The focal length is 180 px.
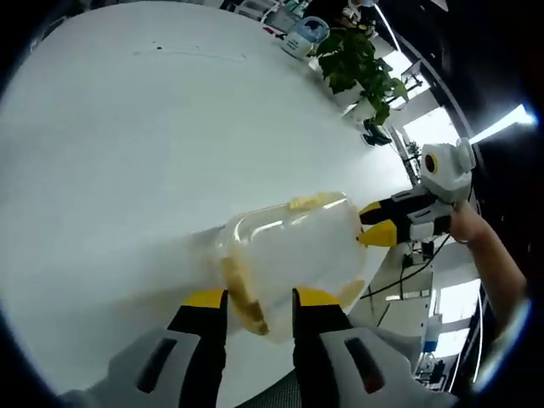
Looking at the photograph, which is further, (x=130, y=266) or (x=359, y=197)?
(x=359, y=197)

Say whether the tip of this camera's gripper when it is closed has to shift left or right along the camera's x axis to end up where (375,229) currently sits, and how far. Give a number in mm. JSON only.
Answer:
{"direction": "right", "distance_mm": 129}

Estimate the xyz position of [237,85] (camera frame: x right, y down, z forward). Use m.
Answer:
(-0.054, -0.217, 0.268)

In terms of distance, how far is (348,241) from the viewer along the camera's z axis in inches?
7.61

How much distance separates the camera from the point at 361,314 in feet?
5.20

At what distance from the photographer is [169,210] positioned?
0.514 ft

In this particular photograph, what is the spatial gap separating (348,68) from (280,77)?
0.876ft

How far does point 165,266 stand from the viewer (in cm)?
13.9

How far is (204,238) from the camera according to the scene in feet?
0.56

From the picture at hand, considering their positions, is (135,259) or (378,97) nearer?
(135,259)

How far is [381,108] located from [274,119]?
18.52 inches

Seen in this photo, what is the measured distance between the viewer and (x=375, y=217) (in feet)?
0.74

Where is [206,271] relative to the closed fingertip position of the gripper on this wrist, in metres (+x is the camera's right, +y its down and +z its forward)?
(-0.057, 0.013, 0.036)

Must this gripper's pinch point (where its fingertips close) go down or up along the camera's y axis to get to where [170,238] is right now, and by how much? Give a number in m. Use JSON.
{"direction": "up", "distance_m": 0.021}

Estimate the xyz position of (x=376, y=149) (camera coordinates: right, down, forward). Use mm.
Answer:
(464, -245, 645)

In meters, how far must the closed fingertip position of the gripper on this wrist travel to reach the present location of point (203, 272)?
0.07

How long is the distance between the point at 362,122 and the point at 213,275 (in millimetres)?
807

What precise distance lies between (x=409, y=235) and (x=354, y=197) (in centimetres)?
22.0

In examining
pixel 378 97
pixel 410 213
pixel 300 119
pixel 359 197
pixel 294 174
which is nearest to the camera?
pixel 410 213

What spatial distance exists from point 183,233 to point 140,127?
5.25 inches

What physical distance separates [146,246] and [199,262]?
2.10 inches

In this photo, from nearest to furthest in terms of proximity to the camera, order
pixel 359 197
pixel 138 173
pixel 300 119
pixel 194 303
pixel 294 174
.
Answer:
pixel 194 303
pixel 138 173
pixel 294 174
pixel 300 119
pixel 359 197

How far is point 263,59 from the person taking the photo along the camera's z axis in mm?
367

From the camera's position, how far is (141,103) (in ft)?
0.52

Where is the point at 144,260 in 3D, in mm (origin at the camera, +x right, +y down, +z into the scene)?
(-110, 49, 129)

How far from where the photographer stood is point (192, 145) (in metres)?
0.19

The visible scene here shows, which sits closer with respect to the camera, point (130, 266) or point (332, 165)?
point (130, 266)
